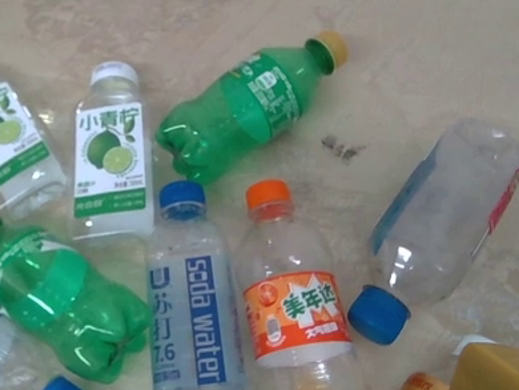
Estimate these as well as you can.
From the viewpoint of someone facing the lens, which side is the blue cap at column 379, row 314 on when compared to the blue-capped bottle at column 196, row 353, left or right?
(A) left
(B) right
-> (A) left
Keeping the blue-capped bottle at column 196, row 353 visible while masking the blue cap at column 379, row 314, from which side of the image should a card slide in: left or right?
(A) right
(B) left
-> (A) right
